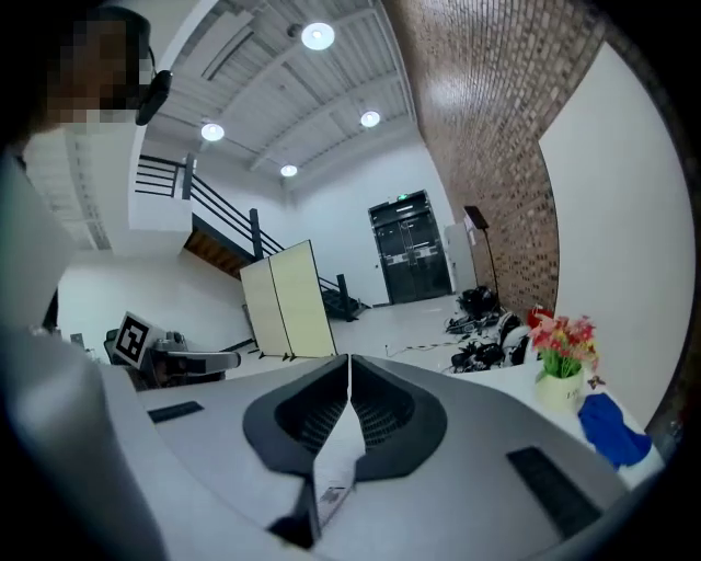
How far into the scene is the spot at (x=357, y=160), counting from the camera? 5.2 meters.
What's the length of the vector from the spot at (x=358, y=145) to the spot at (x=397, y=202)? 2.5 meters.
Give the depth of the spot at (x=426, y=346) relative to the camera. 2.1 meters.
What's the as-the-crow-flies distance from the spot at (x=205, y=247) to the spot at (x=426, y=346)? 4.7 meters.
Is the spot at (x=358, y=145) more distant from the camera than 10 meters? Return a boolean. False
